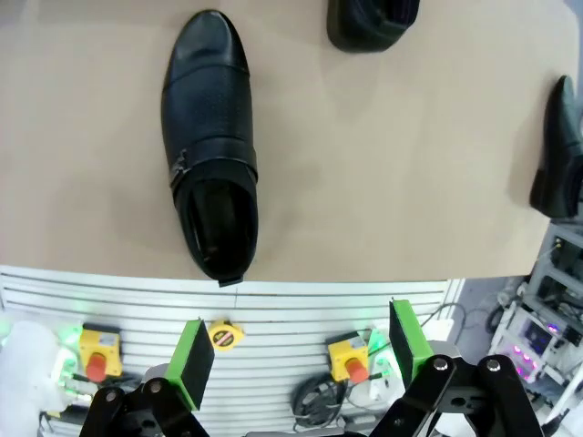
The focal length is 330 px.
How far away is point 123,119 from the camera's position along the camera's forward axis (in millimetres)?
311

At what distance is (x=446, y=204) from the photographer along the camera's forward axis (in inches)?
18.07

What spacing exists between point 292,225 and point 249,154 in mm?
143

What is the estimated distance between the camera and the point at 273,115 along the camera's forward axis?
0.353m

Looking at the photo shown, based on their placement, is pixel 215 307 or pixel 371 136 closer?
pixel 371 136

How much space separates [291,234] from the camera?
1.344 ft

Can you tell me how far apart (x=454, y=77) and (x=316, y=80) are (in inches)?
8.01

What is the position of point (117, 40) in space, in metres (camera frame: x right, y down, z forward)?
(-0.188, -0.195, 0.278)

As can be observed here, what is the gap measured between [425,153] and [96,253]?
0.444m

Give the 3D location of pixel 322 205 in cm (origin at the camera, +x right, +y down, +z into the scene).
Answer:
(3.4, -2.3, 40.7)

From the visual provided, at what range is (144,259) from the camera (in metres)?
0.371

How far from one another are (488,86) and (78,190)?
570 mm

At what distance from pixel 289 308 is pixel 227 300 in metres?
0.119

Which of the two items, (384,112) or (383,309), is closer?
(384,112)

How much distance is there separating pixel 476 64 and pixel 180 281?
1.921 ft

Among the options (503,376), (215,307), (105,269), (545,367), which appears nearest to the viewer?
(503,376)

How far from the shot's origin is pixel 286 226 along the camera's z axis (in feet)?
1.327

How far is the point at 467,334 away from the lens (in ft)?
6.707

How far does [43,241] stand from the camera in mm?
326

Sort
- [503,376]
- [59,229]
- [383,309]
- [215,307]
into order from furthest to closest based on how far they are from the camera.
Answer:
[383,309] → [215,307] → [59,229] → [503,376]

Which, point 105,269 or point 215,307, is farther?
point 215,307

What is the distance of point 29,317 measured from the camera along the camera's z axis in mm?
472

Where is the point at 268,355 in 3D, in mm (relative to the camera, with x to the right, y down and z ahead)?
(-54, 271, 646)
